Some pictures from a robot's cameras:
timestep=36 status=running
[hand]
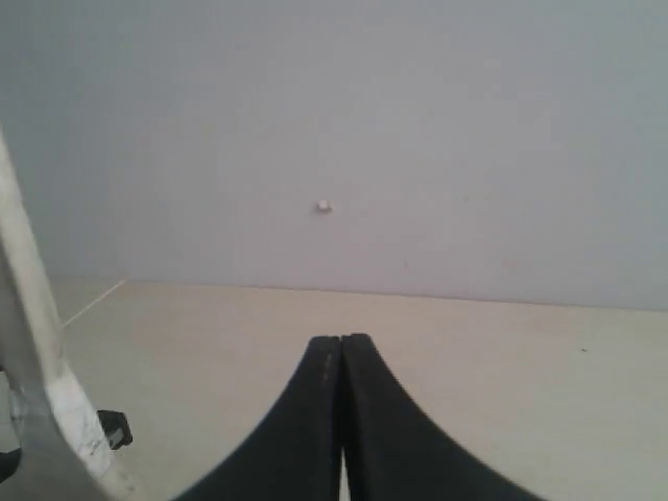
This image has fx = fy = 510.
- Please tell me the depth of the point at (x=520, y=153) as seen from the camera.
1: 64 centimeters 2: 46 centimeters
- 2
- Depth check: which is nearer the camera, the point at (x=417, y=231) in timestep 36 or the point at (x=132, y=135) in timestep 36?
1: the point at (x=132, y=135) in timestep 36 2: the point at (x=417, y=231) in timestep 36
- 2
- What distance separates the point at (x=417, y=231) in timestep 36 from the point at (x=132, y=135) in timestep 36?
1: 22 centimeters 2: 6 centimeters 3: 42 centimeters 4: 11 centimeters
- 3
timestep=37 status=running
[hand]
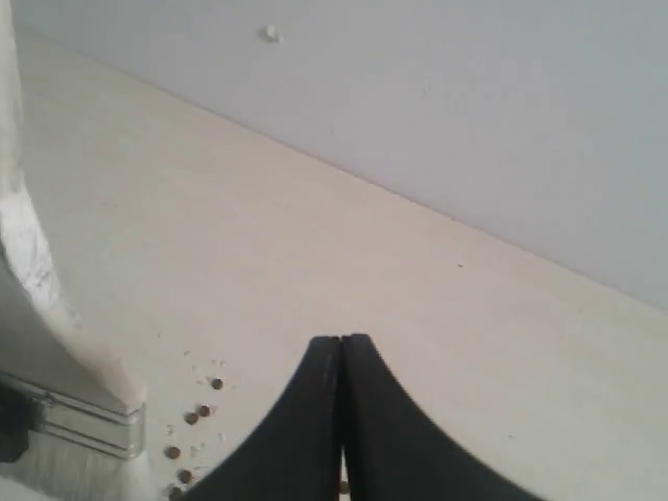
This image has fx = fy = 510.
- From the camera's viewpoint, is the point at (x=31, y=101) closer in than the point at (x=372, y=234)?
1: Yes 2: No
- 2
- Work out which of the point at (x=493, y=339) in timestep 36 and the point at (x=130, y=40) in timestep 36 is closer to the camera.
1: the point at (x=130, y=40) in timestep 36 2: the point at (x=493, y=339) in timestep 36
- 2
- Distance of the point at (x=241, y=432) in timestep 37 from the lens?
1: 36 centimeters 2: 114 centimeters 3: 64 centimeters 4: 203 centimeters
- 1
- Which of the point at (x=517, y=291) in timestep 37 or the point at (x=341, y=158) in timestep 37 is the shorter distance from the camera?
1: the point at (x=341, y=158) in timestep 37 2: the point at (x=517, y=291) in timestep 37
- 2
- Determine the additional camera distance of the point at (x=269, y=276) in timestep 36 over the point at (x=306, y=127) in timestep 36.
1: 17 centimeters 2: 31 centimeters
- 1
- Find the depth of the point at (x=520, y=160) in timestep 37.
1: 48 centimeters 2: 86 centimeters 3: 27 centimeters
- 1
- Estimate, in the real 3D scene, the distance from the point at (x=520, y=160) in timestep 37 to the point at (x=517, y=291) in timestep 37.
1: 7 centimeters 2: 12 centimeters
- 2
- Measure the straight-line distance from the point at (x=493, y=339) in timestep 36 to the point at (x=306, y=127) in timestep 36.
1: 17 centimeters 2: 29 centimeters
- 2
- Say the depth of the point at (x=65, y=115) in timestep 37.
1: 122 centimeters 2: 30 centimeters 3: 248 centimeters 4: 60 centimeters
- 4
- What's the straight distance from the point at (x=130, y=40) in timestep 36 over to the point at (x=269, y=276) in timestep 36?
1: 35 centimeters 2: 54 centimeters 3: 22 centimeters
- 1
